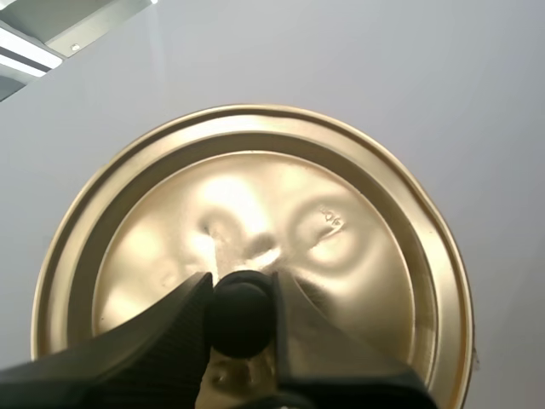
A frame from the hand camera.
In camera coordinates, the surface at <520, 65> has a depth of 10 inches.
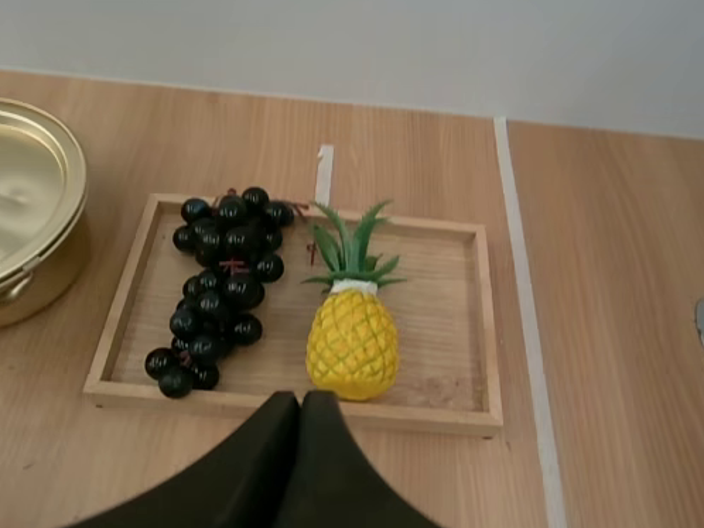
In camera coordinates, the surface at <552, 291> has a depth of 17 inches.
